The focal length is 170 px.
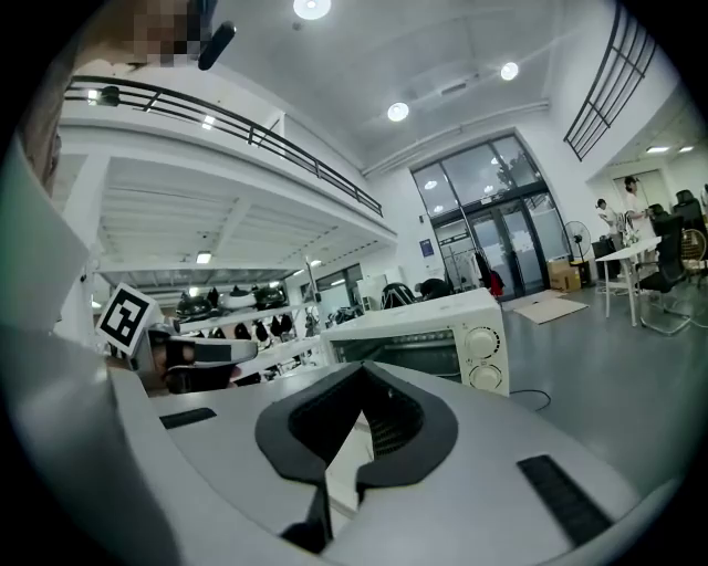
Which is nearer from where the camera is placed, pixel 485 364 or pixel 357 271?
pixel 485 364

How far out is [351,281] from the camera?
5.511m

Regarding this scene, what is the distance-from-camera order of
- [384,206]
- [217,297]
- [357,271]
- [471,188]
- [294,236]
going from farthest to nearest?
[357,271] → [384,206] → [471,188] → [294,236] → [217,297]

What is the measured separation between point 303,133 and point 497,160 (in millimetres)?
4820

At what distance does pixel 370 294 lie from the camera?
4518mm

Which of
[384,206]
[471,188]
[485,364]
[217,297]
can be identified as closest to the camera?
[485,364]

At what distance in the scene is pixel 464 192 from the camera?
3673 mm

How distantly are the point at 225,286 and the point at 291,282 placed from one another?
13.588ft

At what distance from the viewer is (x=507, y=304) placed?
313.8 cm

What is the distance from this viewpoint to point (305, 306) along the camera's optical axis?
168.0 centimetres

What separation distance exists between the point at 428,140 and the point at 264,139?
394.9cm

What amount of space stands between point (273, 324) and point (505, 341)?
218.2cm

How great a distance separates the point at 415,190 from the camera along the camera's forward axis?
4179mm

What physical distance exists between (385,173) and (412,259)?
9.363ft

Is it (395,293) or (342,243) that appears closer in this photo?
(395,293)

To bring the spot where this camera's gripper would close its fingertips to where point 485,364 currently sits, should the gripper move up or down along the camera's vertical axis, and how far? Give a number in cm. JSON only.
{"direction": "down", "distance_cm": 7.2}

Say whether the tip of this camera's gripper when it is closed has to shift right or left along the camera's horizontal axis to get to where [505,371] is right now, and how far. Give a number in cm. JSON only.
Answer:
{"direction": "right", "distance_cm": 22.1}

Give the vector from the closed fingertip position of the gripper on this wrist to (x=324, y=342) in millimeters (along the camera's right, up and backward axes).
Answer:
(-97, -106, -324)

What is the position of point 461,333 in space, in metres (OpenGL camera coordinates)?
(0.154, -0.078, -0.234)

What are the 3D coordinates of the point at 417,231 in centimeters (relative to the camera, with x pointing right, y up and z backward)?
(142.8, 136.2, -419.5)

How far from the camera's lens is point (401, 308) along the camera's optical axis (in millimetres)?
501

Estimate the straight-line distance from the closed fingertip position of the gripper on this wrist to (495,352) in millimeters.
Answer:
229

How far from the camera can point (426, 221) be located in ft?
13.337

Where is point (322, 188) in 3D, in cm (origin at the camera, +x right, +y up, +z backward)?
(-56.2, 130.5, -208.9)

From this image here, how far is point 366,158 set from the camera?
436.4 cm

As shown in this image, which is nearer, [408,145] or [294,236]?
[294,236]

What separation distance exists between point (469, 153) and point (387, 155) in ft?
7.639
